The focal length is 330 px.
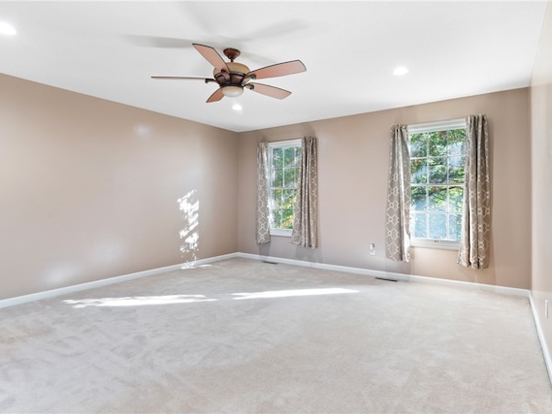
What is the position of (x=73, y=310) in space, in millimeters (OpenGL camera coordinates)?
(-2118, -1085, -3489)

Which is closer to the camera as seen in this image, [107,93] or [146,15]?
[146,15]

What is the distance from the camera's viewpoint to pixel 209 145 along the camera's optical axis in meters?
6.14

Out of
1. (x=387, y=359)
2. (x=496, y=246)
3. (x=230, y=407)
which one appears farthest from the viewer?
(x=496, y=246)

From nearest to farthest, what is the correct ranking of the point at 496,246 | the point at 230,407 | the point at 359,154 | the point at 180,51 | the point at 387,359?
the point at 230,407
the point at 387,359
the point at 180,51
the point at 496,246
the point at 359,154

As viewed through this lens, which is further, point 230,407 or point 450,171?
point 450,171

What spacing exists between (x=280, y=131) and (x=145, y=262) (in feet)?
10.7

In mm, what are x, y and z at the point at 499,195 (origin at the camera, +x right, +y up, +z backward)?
(2798, 146, -4195)

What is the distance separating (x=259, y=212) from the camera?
639cm

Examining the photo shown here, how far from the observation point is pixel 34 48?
9.95ft

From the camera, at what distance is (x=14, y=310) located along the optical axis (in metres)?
3.50

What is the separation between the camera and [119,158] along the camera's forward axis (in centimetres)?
474

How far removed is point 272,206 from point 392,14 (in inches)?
171

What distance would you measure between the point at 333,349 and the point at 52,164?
3812mm

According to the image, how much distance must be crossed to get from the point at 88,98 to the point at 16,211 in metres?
1.66

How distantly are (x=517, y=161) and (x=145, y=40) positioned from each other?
14.2ft

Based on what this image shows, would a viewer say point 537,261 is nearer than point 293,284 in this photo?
Yes

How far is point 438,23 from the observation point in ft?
8.48

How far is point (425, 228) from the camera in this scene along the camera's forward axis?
15.8 feet

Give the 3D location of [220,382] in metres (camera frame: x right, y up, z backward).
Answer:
(-0.35, -1.13, -2.14)

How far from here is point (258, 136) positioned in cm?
652

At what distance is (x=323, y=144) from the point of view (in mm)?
5626

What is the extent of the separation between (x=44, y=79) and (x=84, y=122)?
652mm
